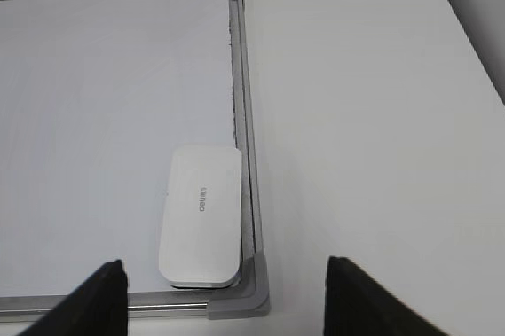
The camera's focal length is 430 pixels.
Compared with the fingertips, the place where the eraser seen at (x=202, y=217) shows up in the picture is higher.
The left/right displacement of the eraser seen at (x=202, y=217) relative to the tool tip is 14 millimetres left.
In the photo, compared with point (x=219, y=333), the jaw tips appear higher.
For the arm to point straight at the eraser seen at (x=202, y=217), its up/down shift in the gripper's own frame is 88 millimetres down.
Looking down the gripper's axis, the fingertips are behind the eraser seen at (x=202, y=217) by 215 millimetres.
